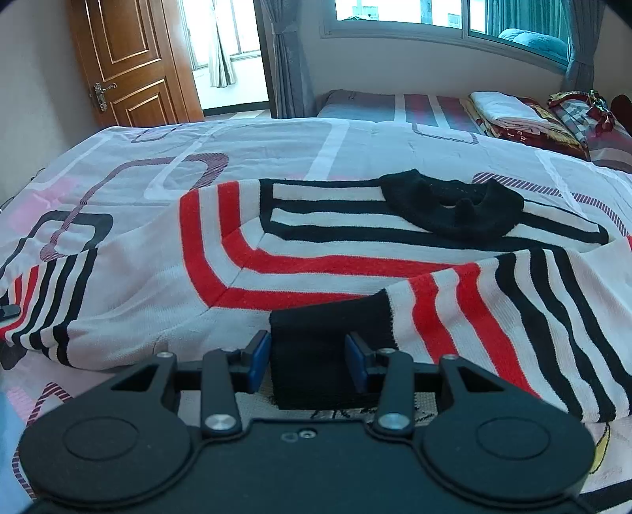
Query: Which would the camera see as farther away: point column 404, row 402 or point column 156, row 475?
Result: Point column 404, row 402
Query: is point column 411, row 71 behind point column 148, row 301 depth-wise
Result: Yes
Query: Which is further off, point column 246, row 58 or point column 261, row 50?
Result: Point column 246, row 58
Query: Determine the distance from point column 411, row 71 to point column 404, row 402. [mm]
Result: About 1886 mm
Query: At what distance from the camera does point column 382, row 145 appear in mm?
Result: About 364 mm
